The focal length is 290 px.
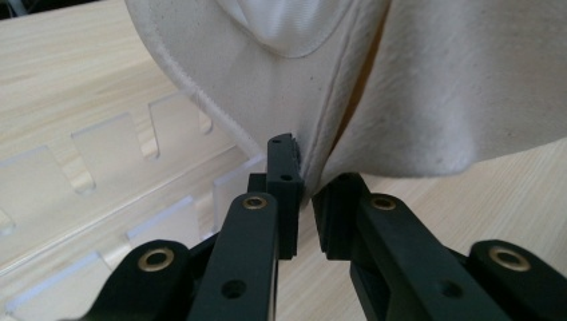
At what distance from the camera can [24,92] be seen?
0.245 metres

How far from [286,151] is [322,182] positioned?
0.056 ft

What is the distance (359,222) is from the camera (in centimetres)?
8.0

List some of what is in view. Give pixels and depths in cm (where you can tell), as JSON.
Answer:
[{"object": "clear slotted acrylic rack", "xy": [100, 175]}, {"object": "cloth", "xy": [433, 87], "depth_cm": 6.9}]

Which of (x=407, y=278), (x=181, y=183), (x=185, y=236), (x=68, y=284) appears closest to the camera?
(x=407, y=278)

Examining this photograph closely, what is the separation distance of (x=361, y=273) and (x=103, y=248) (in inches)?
6.21

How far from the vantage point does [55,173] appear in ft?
0.470

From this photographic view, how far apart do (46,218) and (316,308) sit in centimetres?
15.7

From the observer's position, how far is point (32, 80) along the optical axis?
0.255m

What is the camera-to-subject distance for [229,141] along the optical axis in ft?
0.725

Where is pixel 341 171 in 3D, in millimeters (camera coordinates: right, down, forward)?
(17, 3, 84)

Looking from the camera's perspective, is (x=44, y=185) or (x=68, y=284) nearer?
(x=68, y=284)

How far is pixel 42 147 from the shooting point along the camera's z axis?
0.132 meters

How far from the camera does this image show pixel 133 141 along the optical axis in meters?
0.162

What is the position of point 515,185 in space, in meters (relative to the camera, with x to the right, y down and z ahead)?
(0.187, 0.020, 0.233)

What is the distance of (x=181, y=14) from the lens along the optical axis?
5.53 inches

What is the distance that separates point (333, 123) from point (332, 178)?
0.66 inches

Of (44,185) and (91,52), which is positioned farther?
(91,52)
